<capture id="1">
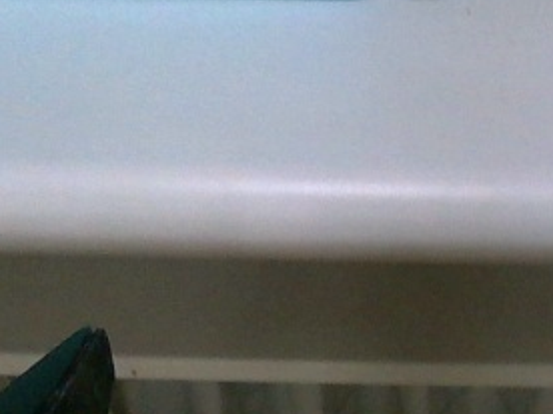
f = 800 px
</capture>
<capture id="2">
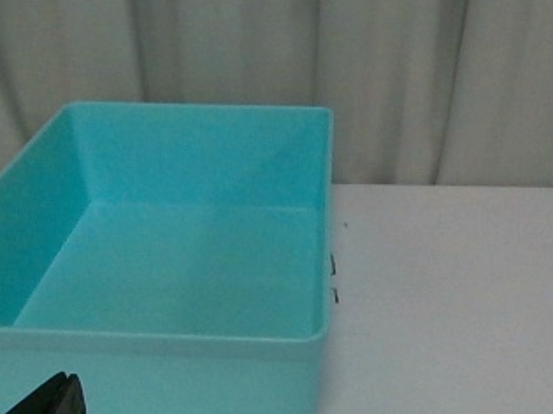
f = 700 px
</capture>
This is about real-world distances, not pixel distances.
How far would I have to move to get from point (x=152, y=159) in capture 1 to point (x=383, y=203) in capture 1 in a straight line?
approx. 2.8 in
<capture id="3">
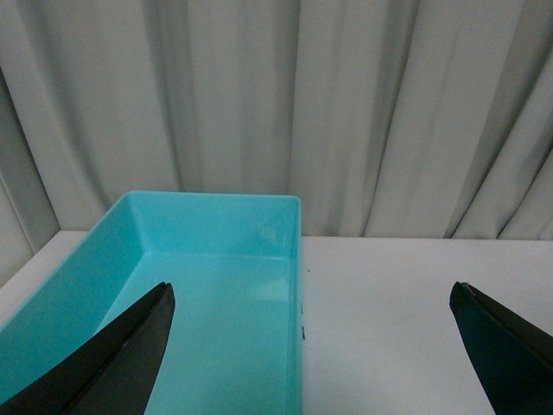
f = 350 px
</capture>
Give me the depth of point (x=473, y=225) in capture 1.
approx. 9.2 in
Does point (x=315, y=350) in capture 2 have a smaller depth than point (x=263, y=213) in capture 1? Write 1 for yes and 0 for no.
0
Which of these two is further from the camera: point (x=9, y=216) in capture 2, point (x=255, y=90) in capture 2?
point (x=255, y=90) in capture 2
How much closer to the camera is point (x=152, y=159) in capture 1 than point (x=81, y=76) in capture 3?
7.2 in
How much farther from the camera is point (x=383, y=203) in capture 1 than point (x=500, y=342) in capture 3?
6.0 in
